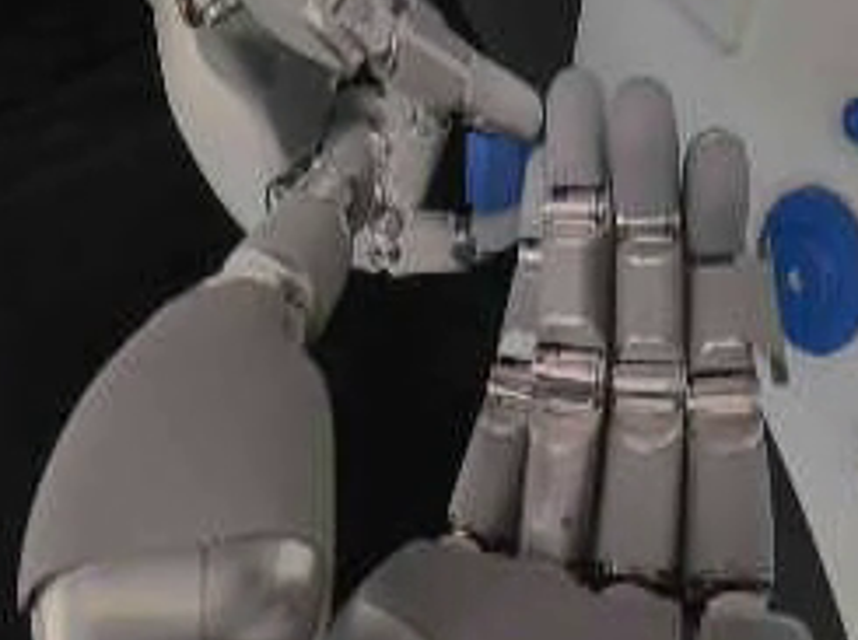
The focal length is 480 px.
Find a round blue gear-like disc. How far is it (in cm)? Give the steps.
Pixel: (814, 271)
Edge pixels: (807, 185), (838, 350)
Size in the image = √((838 − 807)² + (350 − 185)²) = 168 px
Actual size ≈ 6.0 cm
Distance = focal length × actual size / size in the image = 480 × 6.0 / 168 = 17.1 cm
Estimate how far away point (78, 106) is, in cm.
112.6
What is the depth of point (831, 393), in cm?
17.8
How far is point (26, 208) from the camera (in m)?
0.96
